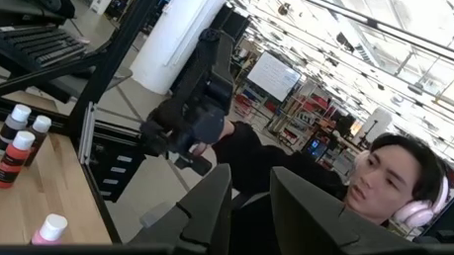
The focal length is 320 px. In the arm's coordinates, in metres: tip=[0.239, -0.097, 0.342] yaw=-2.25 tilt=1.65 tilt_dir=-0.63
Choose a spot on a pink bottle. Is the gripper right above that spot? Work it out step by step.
Pink bottle: pixel (46, 236)
Where the gripper would land: below the image
Gap right in the image: about -0.075 m
Gap up in the image: about 0.231 m
Image right, in the arm's axes = (cos(yaw), sin(yaw)) = (cos(-2.25), sin(-2.25)) = (-0.628, -0.778)
Image up, in the arm's axes = (-sin(yaw), cos(yaw)) = (0.778, -0.628)
Move = gap right * image right + gap up * image up = -0.075 * (-0.628, -0.778) + 0.231 * (0.778, -0.628) = (0.227, -0.087) m
Target = tip + move = (0.239, -0.097) + (0.227, -0.087) = (0.466, -0.184) m
Distance to move = sqrt(0.227^2 + (-0.087)^2) = 0.243 m
Lined up (within 0.02 m)? 0.243 >= 0.02, so no
